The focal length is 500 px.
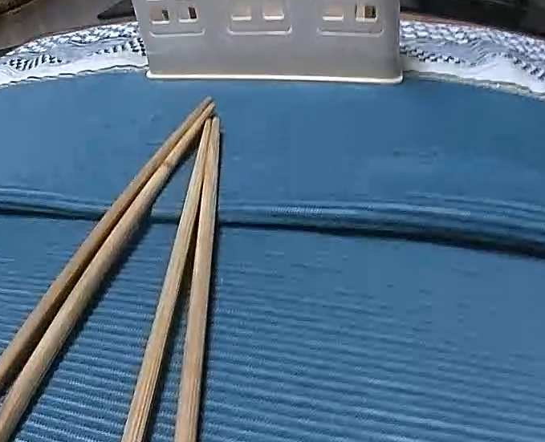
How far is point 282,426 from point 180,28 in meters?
0.292

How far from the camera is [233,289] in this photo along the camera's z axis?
0.195m

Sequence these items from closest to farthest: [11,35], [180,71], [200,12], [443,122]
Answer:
[443,122]
[200,12]
[180,71]
[11,35]

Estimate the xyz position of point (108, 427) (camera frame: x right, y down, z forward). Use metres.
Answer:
(-0.053, 0.067, 0.146)

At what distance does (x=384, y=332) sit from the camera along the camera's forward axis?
175 millimetres

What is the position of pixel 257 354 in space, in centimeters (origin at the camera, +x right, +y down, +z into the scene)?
(-0.5, 4.6, 16.8)

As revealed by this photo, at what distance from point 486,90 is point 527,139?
0.074 m

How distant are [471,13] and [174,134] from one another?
1.998 ft

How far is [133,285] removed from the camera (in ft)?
0.653

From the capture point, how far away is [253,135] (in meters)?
0.281

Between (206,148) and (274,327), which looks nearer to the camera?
(274,327)

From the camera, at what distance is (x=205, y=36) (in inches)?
13.44

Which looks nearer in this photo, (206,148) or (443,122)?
(206,148)

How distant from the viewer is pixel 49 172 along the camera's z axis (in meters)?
0.265

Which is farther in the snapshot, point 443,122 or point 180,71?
point 180,71

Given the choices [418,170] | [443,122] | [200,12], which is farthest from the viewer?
[200,12]

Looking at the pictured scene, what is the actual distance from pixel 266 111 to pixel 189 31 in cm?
9.5

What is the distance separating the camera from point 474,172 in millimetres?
241

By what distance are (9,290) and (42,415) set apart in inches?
3.01

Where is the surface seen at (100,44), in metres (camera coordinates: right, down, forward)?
(-0.168, -0.195, 0.481)

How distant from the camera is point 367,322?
17.9 cm

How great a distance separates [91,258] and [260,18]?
211 millimetres

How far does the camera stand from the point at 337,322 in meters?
0.179
